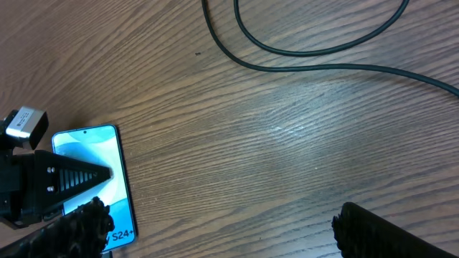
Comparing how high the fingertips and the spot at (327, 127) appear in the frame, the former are lower.
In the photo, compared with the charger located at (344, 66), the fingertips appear lower.
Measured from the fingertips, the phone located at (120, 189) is 25.3 cm away.
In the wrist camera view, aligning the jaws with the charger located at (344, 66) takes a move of 10.7 cm right and 3.4 cm up.
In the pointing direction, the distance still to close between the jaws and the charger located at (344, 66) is 14.7 cm.
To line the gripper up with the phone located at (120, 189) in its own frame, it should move 14.0 cm left and 12.7 cm down.
